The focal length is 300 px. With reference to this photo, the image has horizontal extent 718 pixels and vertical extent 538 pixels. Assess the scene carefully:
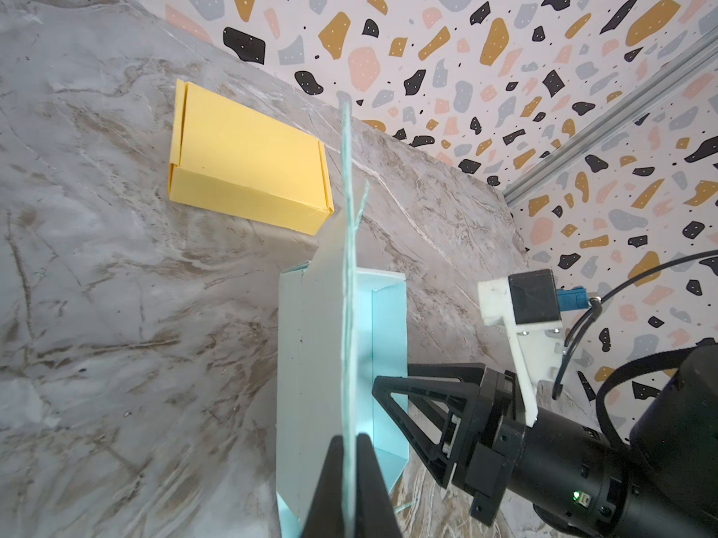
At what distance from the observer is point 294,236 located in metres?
0.34

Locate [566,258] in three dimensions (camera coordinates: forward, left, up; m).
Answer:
(0.695, -0.464, 0.021)

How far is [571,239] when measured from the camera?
69.3cm

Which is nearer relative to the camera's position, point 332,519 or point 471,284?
point 332,519

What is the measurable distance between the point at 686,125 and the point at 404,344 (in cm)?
70.2

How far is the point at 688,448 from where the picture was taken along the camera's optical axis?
14.1 centimetres

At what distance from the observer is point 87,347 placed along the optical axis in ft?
0.64

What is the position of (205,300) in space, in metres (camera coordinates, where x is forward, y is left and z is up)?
(0.253, 0.131, -0.026)

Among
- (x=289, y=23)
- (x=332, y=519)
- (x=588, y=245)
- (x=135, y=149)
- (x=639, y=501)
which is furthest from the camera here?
(x=588, y=245)

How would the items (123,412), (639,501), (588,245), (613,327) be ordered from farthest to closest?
1. (588,245)
2. (613,327)
3. (123,412)
4. (639,501)

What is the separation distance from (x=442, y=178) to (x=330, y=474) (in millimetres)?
603

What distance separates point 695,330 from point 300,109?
729 millimetres

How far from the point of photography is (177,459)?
0.644 feet

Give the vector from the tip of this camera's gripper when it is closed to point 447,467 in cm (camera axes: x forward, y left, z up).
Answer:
(10.5, -6.2, -6.8)

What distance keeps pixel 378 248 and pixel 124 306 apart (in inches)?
11.05

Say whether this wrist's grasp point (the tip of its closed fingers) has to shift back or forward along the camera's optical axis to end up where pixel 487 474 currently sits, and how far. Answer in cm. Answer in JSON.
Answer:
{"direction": "forward", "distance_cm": 8.6}

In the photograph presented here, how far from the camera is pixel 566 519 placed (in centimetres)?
18.1

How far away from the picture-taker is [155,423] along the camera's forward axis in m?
0.20

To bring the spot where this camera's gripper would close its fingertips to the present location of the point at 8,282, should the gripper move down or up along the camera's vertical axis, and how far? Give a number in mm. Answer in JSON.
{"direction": "up", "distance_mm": 47}

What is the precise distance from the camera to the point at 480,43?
49.5 cm

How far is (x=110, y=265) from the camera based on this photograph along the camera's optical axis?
0.23 meters

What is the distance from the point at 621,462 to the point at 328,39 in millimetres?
535

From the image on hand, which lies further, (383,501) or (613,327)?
(613,327)

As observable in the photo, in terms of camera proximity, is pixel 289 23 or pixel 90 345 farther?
pixel 289 23

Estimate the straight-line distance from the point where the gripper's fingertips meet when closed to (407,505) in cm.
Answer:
24.0

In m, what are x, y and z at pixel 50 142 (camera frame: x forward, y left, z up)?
(0.239, 0.248, 0.095)

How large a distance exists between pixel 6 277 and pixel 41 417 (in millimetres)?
89
